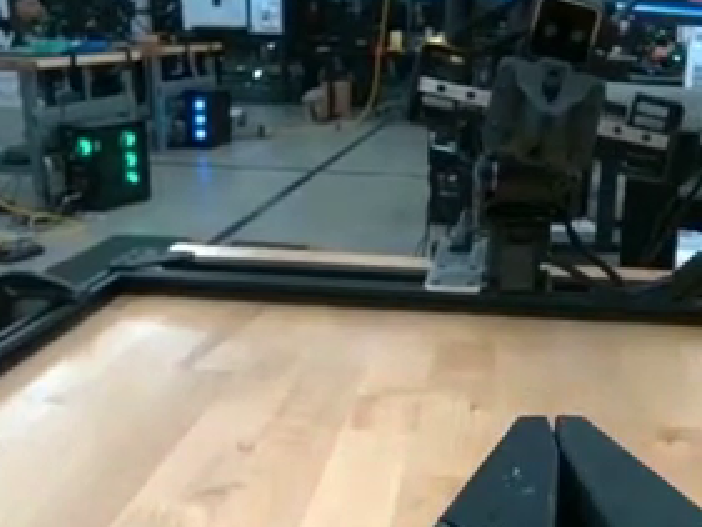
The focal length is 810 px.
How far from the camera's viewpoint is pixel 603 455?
3.37 inches

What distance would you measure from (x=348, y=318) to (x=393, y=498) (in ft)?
0.96

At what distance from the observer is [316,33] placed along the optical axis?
5946 millimetres

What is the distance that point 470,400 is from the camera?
0.56m

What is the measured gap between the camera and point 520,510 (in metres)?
0.07

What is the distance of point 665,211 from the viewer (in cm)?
100.4

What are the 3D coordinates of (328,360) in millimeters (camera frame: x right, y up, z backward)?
(-15, -75, -626)

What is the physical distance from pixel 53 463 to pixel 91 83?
543.1 cm

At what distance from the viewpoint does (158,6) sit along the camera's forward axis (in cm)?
588.7

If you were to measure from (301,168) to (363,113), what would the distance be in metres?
0.93

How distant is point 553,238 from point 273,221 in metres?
3.93

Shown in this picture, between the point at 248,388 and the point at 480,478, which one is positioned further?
the point at 248,388

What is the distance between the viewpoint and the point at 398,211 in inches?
191.82

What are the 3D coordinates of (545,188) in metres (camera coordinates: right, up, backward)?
(0.168, 0.064, -0.685)

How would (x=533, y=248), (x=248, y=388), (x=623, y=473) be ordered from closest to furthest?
(x=623, y=473) → (x=248, y=388) → (x=533, y=248)

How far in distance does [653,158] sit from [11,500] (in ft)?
1.45

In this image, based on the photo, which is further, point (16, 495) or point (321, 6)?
point (321, 6)

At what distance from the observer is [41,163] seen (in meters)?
4.96

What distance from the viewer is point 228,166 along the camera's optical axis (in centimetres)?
602.4

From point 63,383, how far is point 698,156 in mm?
779

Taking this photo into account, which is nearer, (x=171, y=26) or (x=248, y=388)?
(x=248, y=388)

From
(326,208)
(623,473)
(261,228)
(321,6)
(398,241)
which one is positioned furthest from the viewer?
(321,6)

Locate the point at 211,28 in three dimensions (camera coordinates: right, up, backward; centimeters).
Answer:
(-93.9, 161.9, -594.6)
